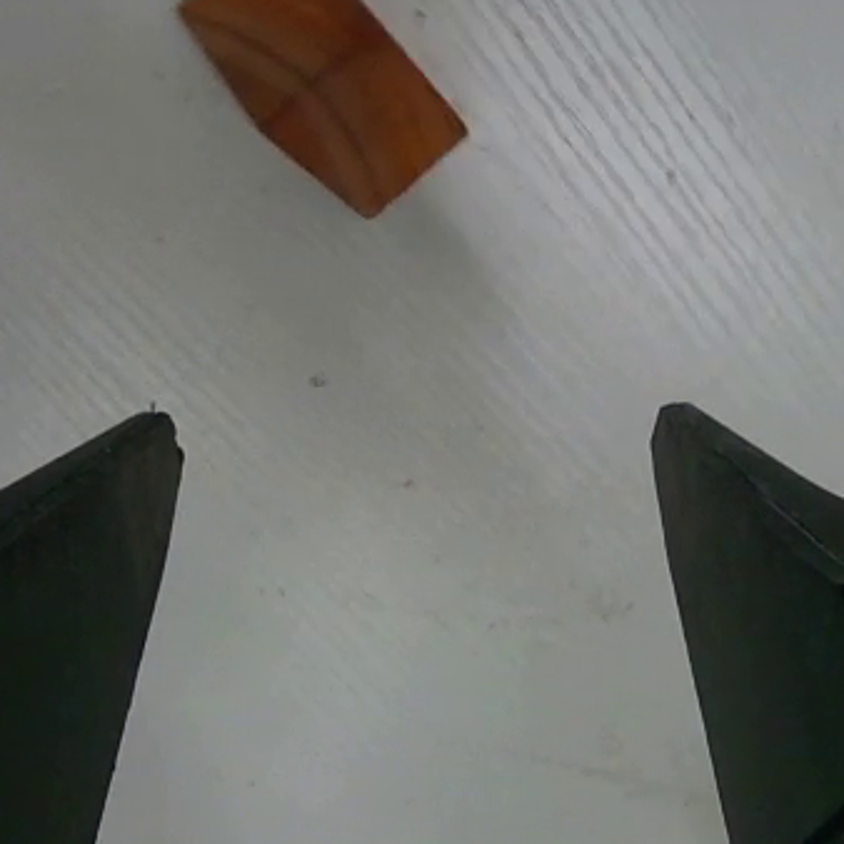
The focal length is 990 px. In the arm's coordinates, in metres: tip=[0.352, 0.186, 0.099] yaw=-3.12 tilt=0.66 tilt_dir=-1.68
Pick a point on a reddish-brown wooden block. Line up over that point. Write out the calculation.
Reddish-brown wooden block: pixel (303, 53)
Going straight down, the gripper lands at: (394, 320)
Error right in the image: about -0.016 m
Error up in the image: about 0.057 m
Image right, in the arm's axes = (cos(yaw), sin(yaw)) = (cos(-3.12), sin(-3.12)) = (-1.000, -0.022)
Image up, in the arm's axes = (-sin(yaw), cos(yaw)) = (0.022, -1.000)
Move = error right * image right + error up * image up = -0.016 * (-1.000, -0.022) + 0.057 * (0.022, -1.000) = (0.017, -0.057) m
Target = tip + move = (0.352, 0.186) + (0.017, -0.057) = (0.369, 0.129) m
Length of the move = sqrt(0.017^2 + (-0.057)^2) = 0.059 m
Already lined up (within 0.02 m)? 0.059 >= 0.02, so no
